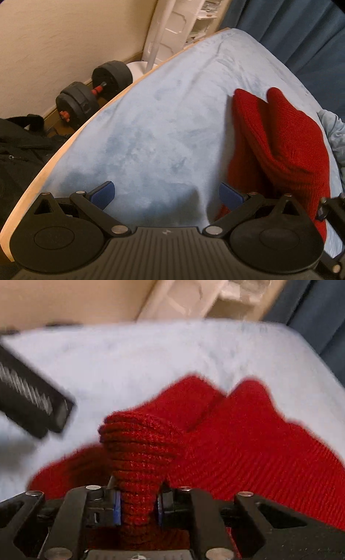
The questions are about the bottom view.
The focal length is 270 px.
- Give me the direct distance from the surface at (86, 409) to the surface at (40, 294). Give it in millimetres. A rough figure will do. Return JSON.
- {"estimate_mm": 681}
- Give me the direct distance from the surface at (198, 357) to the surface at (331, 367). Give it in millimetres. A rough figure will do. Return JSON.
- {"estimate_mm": 1070}
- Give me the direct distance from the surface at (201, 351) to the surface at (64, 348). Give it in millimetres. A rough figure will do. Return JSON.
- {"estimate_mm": 271}
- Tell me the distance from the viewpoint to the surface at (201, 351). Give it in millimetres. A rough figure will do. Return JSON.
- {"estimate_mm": 496}
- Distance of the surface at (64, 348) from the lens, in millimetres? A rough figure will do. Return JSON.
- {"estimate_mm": 298}
